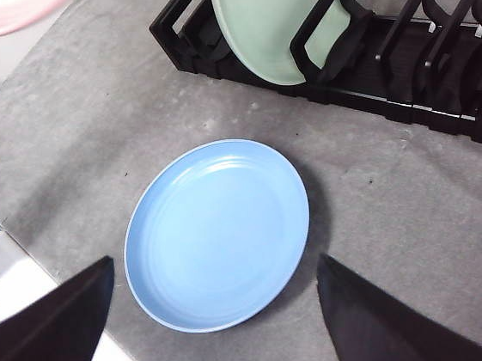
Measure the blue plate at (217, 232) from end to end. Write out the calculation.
Actual size ≈ 19.5 cm
Edges: (161, 324), (271, 148)
Apparent size = √((271 − 161)² + (324 − 148)²) = 208 px
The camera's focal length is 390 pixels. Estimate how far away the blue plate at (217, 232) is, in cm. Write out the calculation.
Distance from the camera = focal length × actual size / apparent size = 390 × 19.5 / 208 = 36.6 cm
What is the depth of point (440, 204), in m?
0.321
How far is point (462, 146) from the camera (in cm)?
33.6
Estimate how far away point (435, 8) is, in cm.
36.5
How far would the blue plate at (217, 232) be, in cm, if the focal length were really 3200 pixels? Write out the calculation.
Distance from the camera = focal length × actual size / apparent size = 3200 × 19.5 / 208 = 300.0 cm
